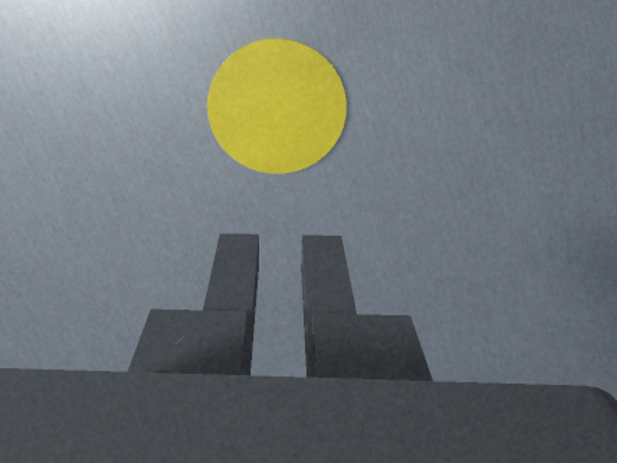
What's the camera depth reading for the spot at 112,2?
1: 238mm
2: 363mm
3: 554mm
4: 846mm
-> 2
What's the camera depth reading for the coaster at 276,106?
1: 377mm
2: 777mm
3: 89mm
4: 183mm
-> 1
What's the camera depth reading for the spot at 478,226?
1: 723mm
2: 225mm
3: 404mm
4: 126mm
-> 3
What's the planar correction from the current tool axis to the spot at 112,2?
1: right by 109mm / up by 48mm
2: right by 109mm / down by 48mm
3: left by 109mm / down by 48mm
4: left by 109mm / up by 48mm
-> 4
